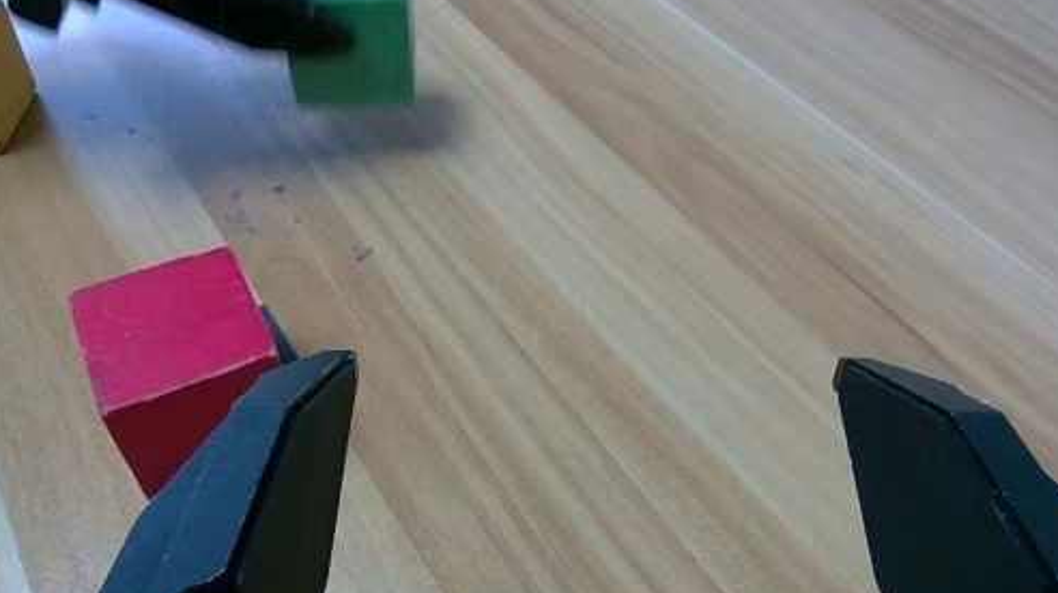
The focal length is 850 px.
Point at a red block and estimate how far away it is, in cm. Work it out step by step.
Position in the image: (177, 342)
Opposite edges: (97, 401), (265, 324)
Apparent size = √((265 - 97)² + (401 - 324)²) = 185 px
Physical size ≈ 3.9 cm
Depth = focal length · physical size / apparent size = 850 · 3.9 / 185 = 17.9 cm
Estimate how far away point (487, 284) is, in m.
0.263
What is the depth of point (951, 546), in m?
0.095
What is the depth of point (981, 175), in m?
0.309
